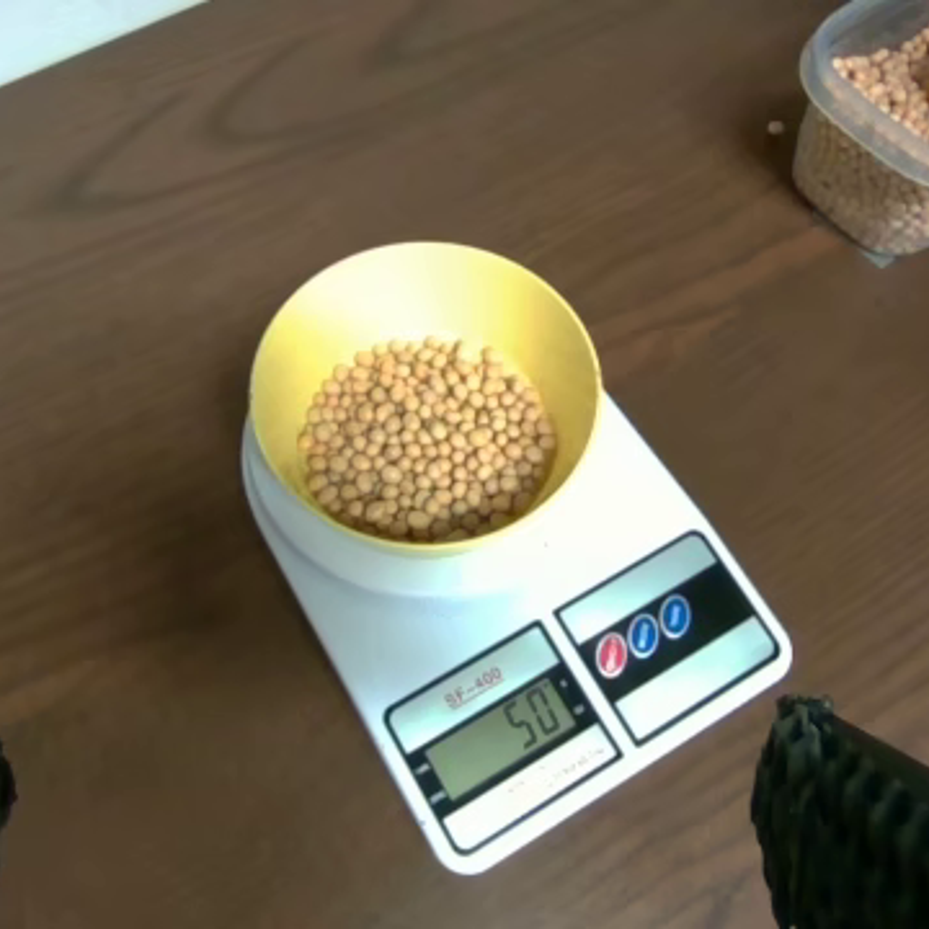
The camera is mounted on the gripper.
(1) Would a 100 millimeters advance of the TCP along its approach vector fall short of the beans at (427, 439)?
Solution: Yes.
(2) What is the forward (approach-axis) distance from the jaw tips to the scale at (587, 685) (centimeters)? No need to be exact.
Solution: About 17 centimeters.
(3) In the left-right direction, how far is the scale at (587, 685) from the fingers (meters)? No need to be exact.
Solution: 0.07 meters to the right.
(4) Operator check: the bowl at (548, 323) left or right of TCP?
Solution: Right.
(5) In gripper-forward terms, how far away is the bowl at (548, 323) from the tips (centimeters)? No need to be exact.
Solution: About 23 centimeters.
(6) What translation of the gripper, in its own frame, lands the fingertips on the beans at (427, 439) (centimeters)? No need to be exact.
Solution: 2 centimeters to the right / 6 centimeters down / 21 centimeters forward.
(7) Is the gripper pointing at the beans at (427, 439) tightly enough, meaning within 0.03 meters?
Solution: No.
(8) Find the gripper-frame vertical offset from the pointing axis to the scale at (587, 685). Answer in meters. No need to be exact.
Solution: 0.13 meters down.
